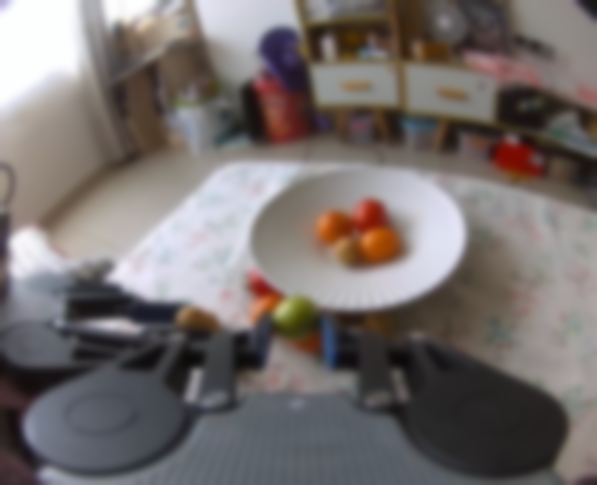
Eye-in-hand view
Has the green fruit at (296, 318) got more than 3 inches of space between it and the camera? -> Yep.
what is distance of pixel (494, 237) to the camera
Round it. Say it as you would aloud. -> Ten inches.
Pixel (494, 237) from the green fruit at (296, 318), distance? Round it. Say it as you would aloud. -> Eleven inches.
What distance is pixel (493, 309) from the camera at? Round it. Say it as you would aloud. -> Eight inches.
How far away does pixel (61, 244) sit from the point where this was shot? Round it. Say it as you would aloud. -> Forty-seven inches.
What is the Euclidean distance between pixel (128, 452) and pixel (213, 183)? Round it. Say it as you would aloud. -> Nineteen inches.
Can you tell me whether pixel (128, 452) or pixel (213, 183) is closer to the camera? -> Pixel (128, 452).
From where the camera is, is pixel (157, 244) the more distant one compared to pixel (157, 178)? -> Nope.
